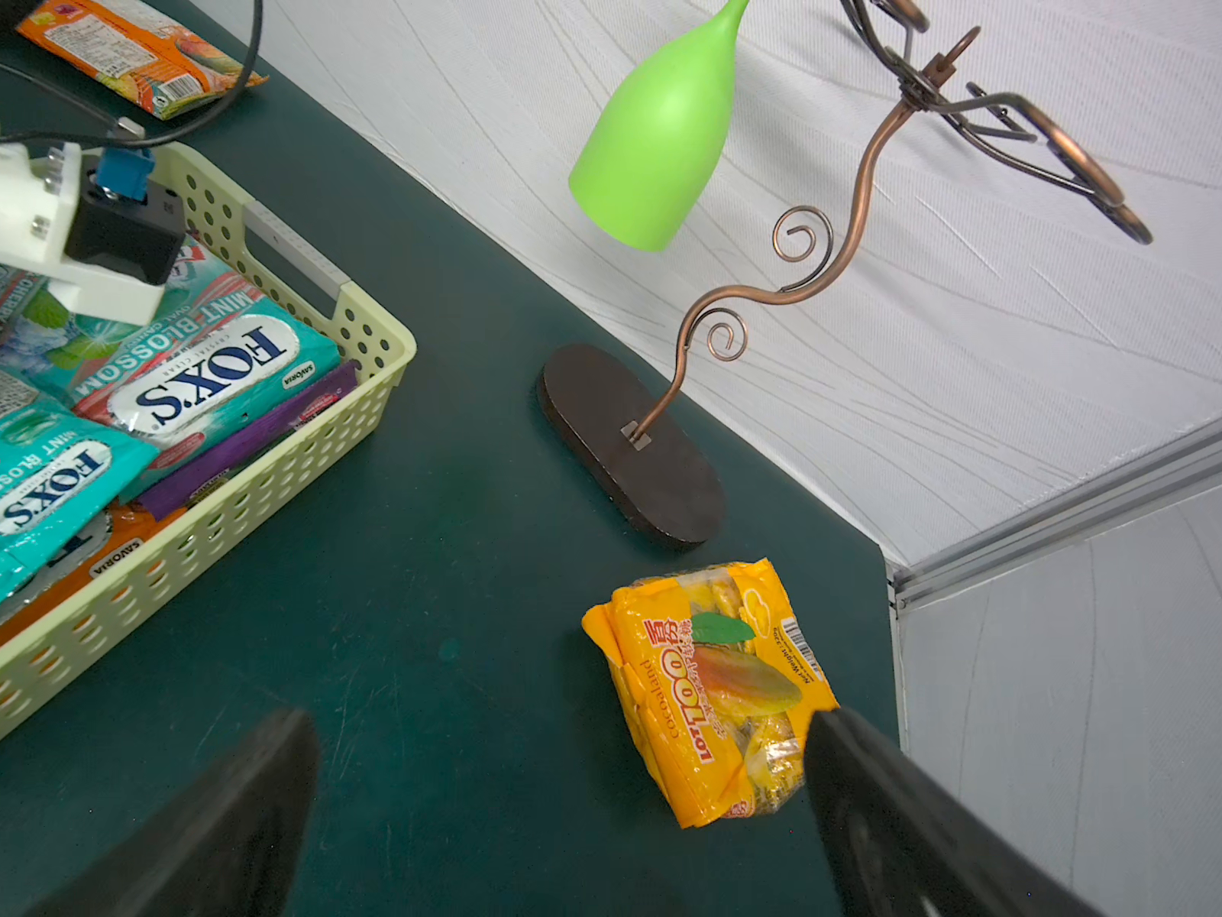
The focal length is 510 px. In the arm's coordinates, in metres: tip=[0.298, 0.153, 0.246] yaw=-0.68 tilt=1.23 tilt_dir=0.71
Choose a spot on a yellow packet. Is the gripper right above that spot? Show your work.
Yellow packet: pixel (708, 684)
Where the gripper would land: (342, 856)
Gap right in the image ≈ 0.208 m
Gap up in the image ≈ 0.093 m
Image right, in the arm's axes = (cos(yaw), sin(yaw)) = (cos(-0.68), sin(-0.68)) = (0.778, -0.629)
Image up, in the arm's axes = (-sin(yaw), cos(yaw)) = (0.629, 0.778)
Move = gap right × image right + gap up × image up = 0.208 × (0.778, -0.629) + 0.093 × (0.629, 0.778) = (0.220, -0.058) m
New position = tip + move = (0.298, 0.153) + (0.220, -0.058) = (0.518, 0.095) m
Distance to move = √(0.220² + (-0.058)²) = 0.228 m
Lined up (within 0.02 m)? 0.228 ≥ 0.02, so no
